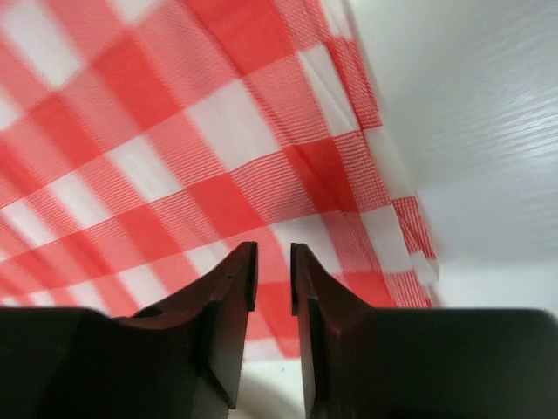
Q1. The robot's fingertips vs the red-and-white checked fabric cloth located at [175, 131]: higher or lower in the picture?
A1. The robot's fingertips are lower in the picture.

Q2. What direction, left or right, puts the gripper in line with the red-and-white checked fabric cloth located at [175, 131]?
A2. Left, no doubt.

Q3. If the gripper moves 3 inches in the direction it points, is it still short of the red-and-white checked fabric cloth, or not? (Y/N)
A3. N

